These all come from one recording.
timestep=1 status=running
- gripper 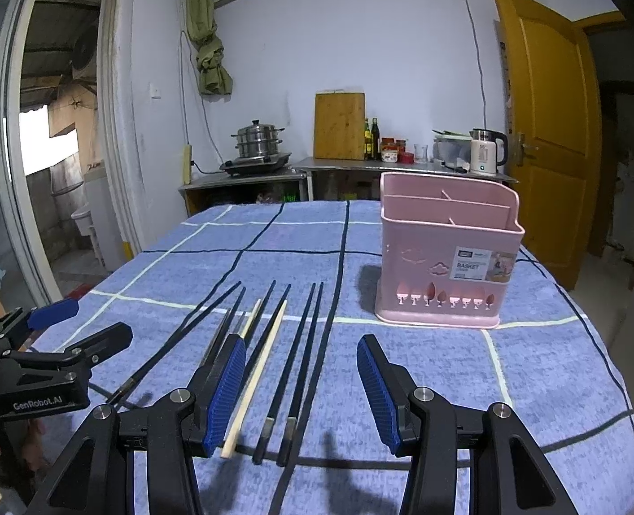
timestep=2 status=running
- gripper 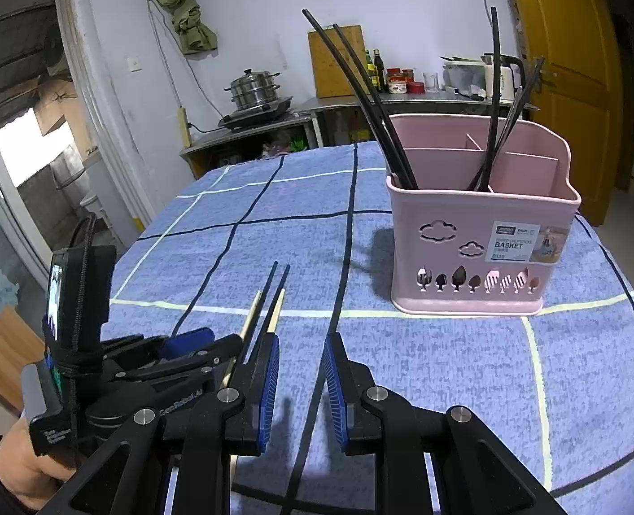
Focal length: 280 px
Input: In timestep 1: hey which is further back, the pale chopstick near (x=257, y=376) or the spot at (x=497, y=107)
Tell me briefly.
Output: the spot at (x=497, y=107)
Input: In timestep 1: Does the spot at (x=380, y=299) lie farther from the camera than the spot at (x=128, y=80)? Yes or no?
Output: No
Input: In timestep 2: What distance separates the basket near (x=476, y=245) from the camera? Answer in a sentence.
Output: I'd estimate 166 millimeters.
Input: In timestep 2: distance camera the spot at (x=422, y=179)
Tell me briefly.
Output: 190 millimeters from the camera.
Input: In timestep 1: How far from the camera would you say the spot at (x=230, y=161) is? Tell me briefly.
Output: Around 1356 millimeters.
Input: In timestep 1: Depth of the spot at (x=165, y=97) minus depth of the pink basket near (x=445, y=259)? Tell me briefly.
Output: by 920 millimeters
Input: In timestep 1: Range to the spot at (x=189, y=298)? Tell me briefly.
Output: Roughly 335 millimeters from the viewpoint.
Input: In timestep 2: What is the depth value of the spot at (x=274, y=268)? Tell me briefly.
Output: Approximately 299 millimeters.
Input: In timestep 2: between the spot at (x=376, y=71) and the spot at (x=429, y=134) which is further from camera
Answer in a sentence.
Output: The spot at (x=376, y=71), it's more distant.
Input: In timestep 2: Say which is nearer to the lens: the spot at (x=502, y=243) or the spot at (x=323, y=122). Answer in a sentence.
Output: The spot at (x=502, y=243) is closer.
